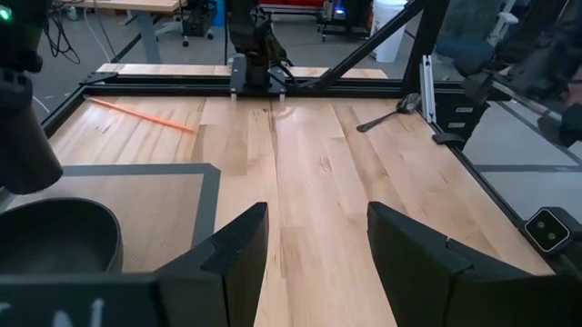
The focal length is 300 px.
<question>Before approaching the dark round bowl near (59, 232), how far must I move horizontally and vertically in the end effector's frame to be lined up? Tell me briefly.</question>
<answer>Move the gripper 261 millimetres left and 117 millimetres down.</answer>
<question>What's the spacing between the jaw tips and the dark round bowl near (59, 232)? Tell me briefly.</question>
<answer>It measures 334 millimetres.</answer>
